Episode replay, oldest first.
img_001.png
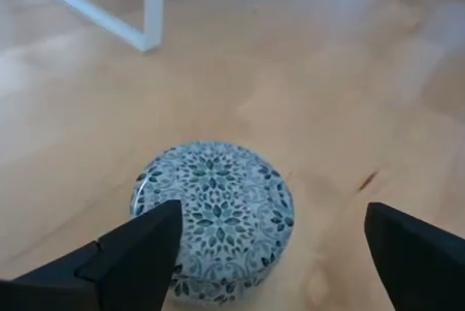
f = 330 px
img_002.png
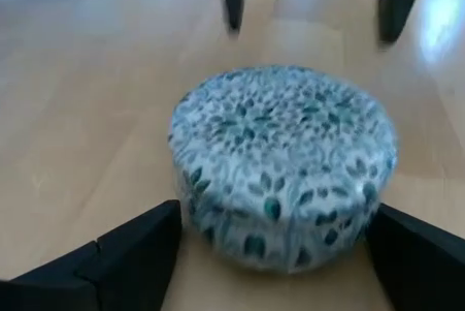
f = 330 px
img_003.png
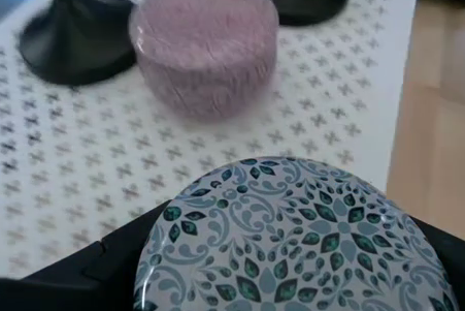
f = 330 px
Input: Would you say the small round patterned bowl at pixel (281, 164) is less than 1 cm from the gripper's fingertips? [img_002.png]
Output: no
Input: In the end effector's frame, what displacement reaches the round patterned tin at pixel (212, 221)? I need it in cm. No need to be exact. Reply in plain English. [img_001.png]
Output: Approximately 2 cm left, 1 cm down and 1 cm forward.
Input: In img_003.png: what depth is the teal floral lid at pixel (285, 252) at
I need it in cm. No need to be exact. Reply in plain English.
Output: 7 cm from the camera.
